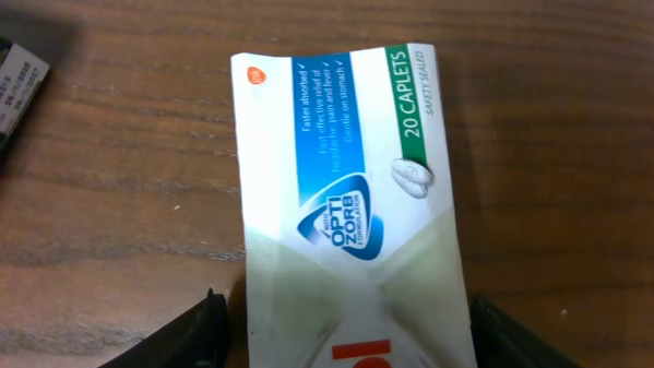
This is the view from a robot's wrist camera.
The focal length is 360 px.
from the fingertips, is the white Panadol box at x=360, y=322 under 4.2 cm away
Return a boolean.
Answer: true
